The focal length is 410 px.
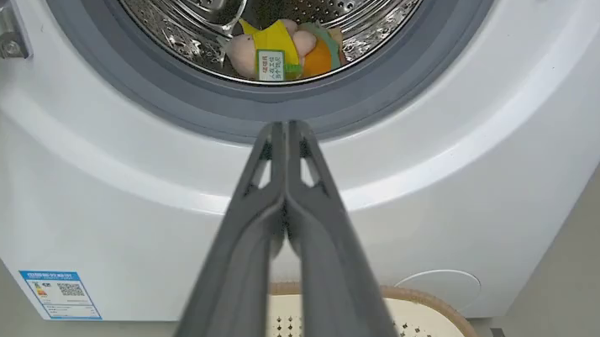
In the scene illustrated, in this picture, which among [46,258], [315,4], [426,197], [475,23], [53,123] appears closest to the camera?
[475,23]

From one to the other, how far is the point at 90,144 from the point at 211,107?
11.8 cm

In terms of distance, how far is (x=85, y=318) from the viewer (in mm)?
554

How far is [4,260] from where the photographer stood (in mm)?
465

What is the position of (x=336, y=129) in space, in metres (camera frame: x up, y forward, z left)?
(0.036, 0.369, -0.032)

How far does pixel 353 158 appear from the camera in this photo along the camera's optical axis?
395 millimetres

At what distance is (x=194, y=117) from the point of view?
35.9cm

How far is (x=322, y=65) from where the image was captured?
21.42 inches

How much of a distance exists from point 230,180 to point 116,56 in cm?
15.9

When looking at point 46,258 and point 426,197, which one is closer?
point 426,197

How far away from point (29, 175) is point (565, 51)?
47.4 centimetres

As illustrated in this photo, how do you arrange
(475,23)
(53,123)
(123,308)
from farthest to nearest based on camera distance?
1. (123,308)
2. (53,123)
3. (475,23)

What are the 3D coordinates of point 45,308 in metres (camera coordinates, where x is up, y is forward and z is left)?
(-0.178, 0.538, 0.324)

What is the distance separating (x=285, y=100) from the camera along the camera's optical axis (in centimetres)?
41.2

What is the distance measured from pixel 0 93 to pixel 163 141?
0.447ft

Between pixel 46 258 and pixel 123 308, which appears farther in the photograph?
pixel 123 308

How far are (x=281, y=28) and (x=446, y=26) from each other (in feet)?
0.89

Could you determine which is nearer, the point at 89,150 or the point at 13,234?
the point at 89,150

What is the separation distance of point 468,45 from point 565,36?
0.07 meters

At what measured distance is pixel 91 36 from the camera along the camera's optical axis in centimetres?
30.3

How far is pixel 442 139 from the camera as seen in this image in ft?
1.24

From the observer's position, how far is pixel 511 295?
0.54 meters

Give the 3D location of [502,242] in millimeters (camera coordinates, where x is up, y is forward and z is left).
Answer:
(-79, 458, -218)
